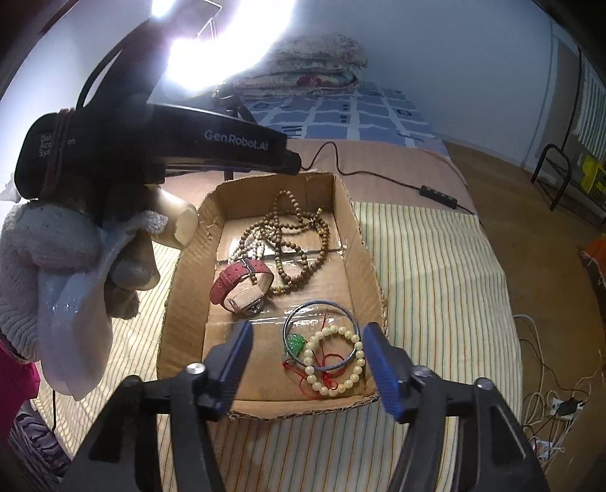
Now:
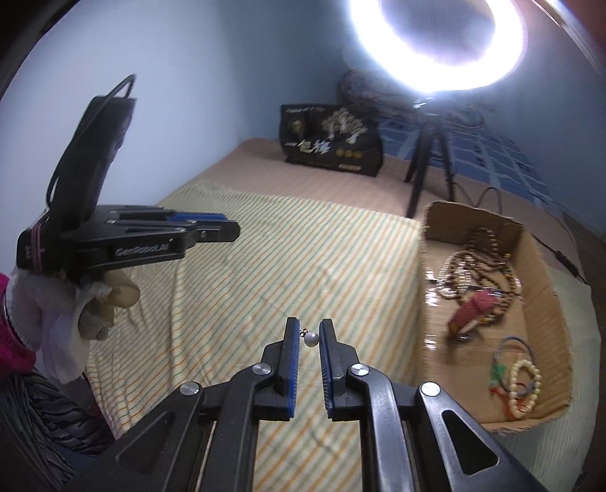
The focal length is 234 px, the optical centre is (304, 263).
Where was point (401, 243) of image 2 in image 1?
hidden
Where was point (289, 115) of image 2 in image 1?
hidden
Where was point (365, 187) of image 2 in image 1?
[196, 183]
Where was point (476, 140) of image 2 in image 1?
[349, 98]
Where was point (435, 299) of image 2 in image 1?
hidden
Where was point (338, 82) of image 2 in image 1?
hidden
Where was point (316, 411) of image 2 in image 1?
hidden
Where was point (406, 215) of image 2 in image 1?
hidden
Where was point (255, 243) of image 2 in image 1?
hidden
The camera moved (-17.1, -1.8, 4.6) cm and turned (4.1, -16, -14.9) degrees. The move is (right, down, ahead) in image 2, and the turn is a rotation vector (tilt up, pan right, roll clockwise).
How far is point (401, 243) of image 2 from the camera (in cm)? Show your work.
In image 1: hidden, so can't triangulate
Estimated depth ≈ 30.7 cm
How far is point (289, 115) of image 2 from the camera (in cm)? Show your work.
In image 1: hidden, so can't triangulate
Estimated depth ≈ 46.1 cm
